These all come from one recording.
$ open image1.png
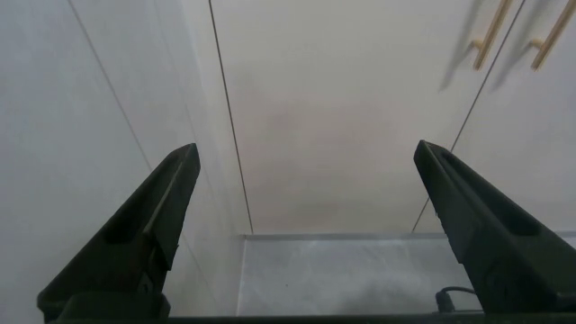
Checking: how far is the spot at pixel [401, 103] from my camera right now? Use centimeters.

Roughly 46.4 centimeters.

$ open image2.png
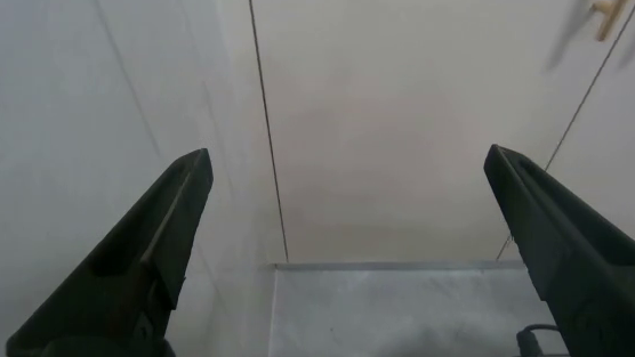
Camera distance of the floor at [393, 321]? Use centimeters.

Roughly 75.8 centimeters.

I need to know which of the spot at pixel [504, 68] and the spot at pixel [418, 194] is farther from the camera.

The spot at pixel [418, 194].

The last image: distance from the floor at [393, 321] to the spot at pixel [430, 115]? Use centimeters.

Roughly 46.8 centimeters.

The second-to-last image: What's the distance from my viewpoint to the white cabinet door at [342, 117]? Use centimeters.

Roughly 48.8 centimeters.

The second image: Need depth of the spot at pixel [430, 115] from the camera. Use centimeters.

Roughly 47.7 centimeters.

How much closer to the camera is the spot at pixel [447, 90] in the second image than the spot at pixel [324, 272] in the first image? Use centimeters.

34.7 centimeters.

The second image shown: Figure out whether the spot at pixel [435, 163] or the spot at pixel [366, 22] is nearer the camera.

The spot at pixel [366, 22].

